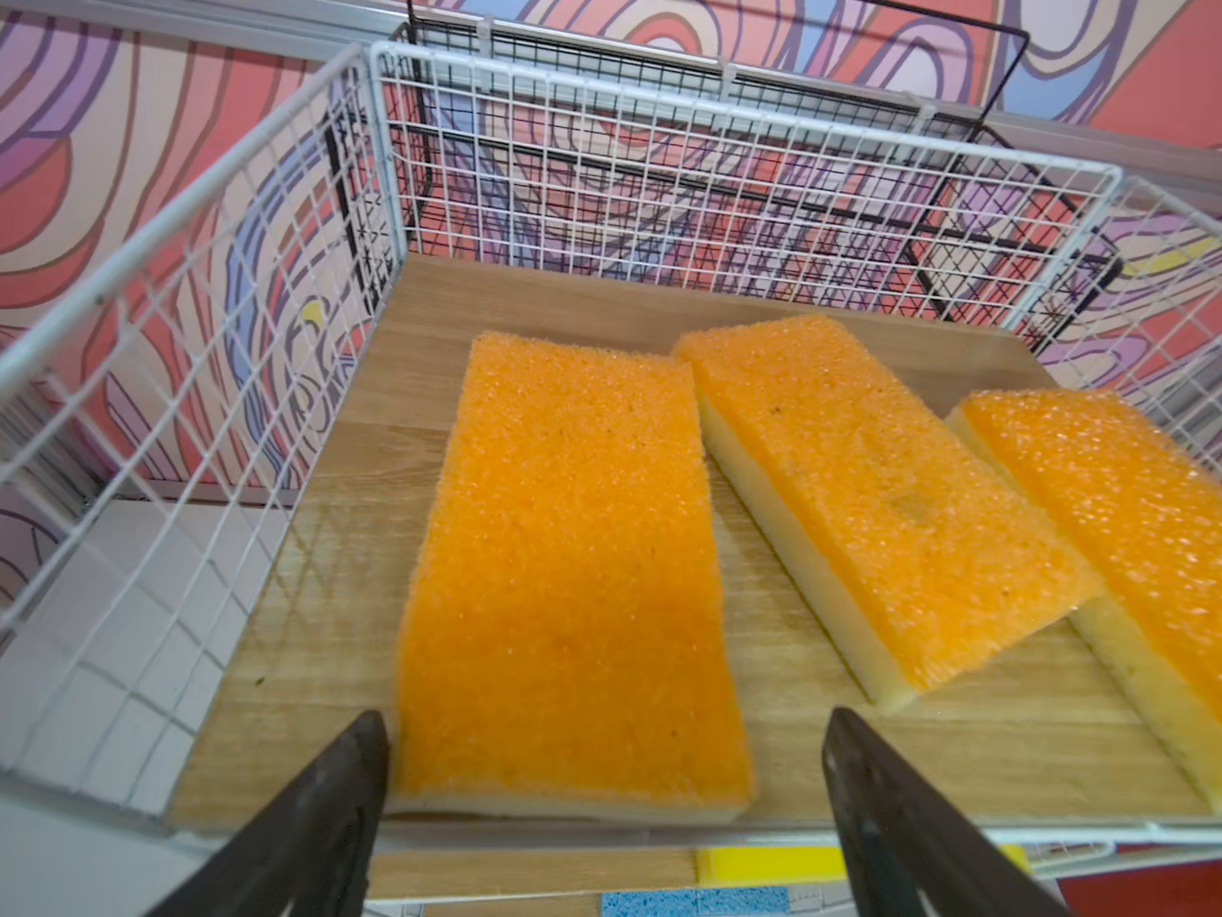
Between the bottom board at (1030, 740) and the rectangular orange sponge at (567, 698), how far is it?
It's about 11.8 centimetres.
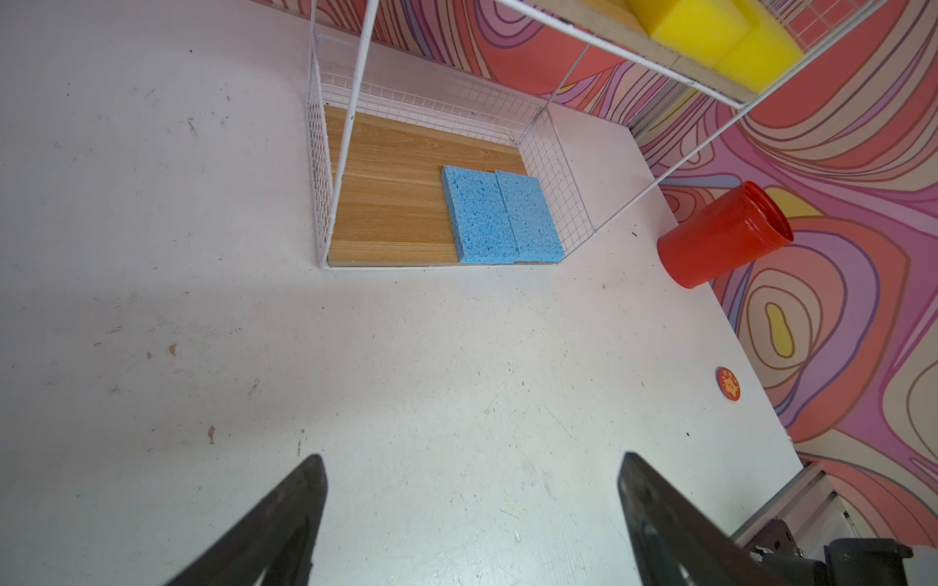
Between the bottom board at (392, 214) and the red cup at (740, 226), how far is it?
It's about 51.0 centimetres.
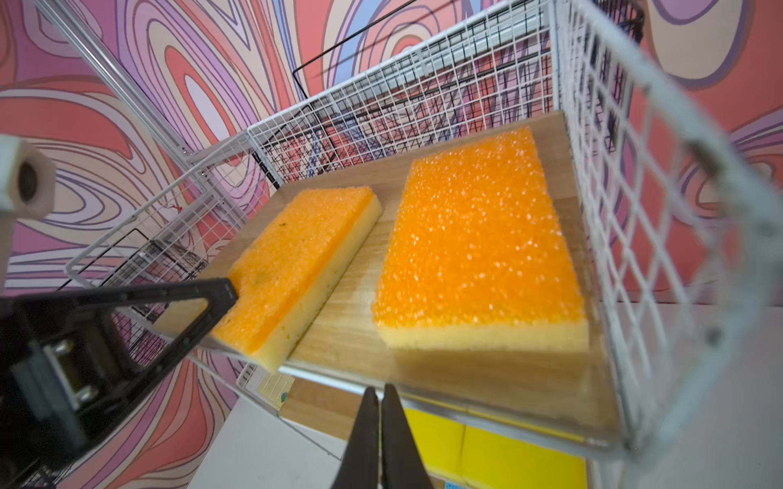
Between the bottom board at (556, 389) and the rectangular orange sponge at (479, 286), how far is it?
It's about 3.5 centimetres.
